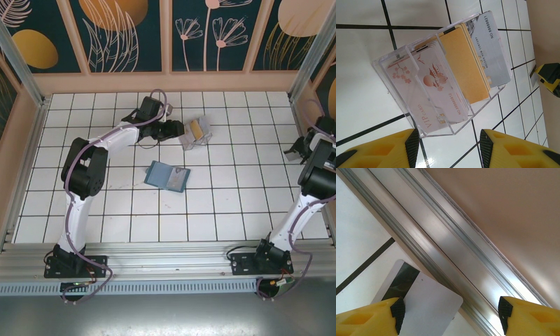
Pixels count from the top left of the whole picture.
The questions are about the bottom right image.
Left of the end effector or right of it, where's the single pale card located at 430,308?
left
